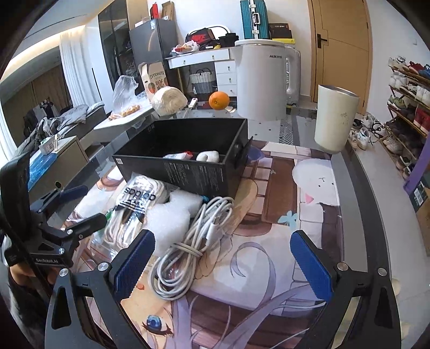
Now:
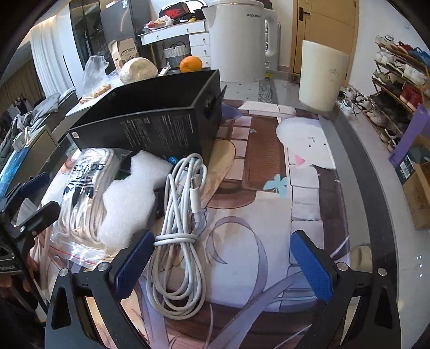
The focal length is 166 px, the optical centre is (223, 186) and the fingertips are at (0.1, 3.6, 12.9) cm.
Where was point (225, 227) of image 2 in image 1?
[245, 249]
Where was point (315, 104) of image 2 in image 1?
[328, 145]
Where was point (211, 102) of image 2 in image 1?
[239, 152]
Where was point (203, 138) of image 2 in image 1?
[230, 181]
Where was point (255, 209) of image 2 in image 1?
[269, 238]
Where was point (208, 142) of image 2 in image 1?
[235, 182]
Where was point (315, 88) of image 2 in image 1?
[328, 130]
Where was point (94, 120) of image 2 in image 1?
[140, 155]
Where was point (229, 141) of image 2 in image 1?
[253, 180]
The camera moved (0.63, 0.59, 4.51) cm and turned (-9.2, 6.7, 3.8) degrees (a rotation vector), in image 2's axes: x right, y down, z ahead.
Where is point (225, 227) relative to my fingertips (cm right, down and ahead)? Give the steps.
Match in image 1: (245, 249)
Lens distortion: small
With the camera's turn undone = (245, 249) rotated by (9.2, -6.7, -3.8) degrees = (228, 219)
Disparity in y = 219 - 227 = -8 px, too small to triangulate
Depth ~ 13.2 cm
Right of the camera = (x - centre x) * depth / focal length = (225 - 223) * 13.2 / 166 = 0.2 cm
Down from the camera = (y - centre y) * depth / focal length = (227 - 186) * 13.2 / 166 = 3.3 cm
From the fingertips = (right, down, depth) - fingertips = (0.2, 3.3, 13.2) - (0.1, 3.6, 12.9) = (0.1, -0.3, 0.3) cm
Between the fingers? yes
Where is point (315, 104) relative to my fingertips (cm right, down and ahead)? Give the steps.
Match in image 1: (328, 145)
Lens distortion: large, but it has little effect on this depth
With the camera's turn undone = (328, 145) rotated by (9.2, -6.7, -3.8) degrees = (304, 113)
Disparity in x = 304 - 315 = -11 px
Pixels from centre = 304 - 223 = 81 px
Depth = (focal length * move right - pixels from centre * move ahead) / disparity = (166 * 0.63 - 81 * 4.51) / (-11) = (104.58 - 365.31) / (-11) = -260.73 / (-11) = 23.7 cm
Right of the camera ~ 16.8 cm
Down from the camera ~ -14.9 cm
From the fingertips = (right, down, depth) - fingertips = (16.8, -14.9, 23.7) - (0.1, 3.6, 12.9) = (16.7, -18.5, 10.8) cm
Between the fingers? no
